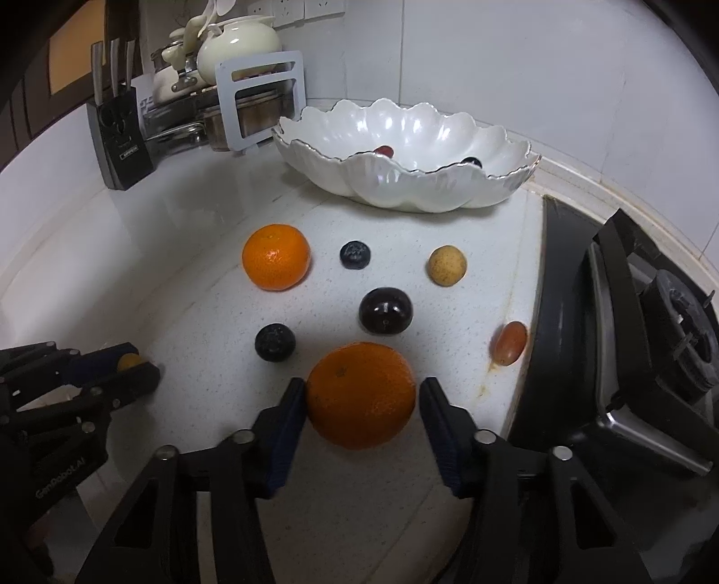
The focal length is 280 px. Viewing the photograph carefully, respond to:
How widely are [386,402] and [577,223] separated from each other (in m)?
0.324

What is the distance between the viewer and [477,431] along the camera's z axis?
77mm

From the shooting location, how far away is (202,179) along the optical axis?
323 mm

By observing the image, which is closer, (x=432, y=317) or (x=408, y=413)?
(x=408, y=413)

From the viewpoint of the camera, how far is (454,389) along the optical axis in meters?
0.137

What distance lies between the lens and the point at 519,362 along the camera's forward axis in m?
0.145

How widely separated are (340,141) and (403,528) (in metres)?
0.390

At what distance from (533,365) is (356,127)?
36.1 centimetres

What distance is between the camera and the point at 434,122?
1.078 ft

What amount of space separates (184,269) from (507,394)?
25.2 cm

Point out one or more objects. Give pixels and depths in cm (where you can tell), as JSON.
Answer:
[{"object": "knife block", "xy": [119, 144]}, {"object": "tan round fruit", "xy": [447, 266], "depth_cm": 17.0}, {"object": "white scalloped bowl", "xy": [405, 189], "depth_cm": 18.4}, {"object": "dark plum", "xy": [385, 311], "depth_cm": 14.4}, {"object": "red grape", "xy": [509, 342], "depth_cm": 13.9}, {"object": "black gas stove", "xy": [629, 337]}]

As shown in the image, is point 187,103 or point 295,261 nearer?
point 295,261

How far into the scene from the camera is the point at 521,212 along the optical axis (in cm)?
25.8

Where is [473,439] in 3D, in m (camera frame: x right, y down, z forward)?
(0.033, 0.039, 0.073)

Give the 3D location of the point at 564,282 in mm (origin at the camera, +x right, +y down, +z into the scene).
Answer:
(166, -22, 184)

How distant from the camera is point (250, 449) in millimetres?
69

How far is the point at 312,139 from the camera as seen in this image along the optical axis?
28.8cm

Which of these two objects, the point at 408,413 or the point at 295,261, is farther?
the point at 295,261
